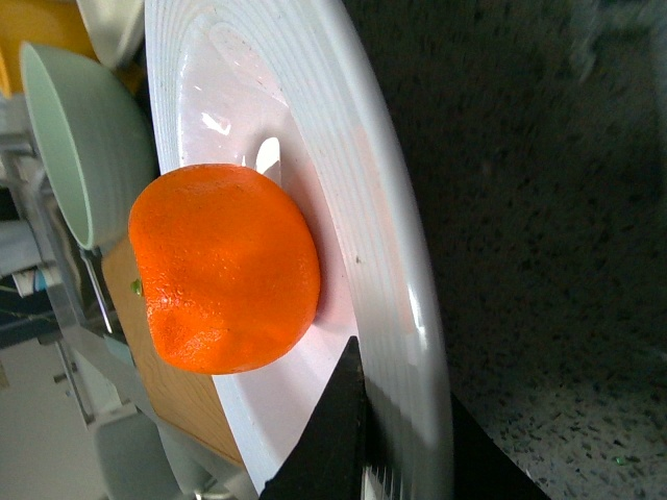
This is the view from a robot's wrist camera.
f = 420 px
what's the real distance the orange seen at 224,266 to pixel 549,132 93 millimeters
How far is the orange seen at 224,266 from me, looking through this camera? 125 millimeters
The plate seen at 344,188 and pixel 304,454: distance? 43 millimeters
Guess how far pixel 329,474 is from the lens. 61 millimeters
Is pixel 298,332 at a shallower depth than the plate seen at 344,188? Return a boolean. False
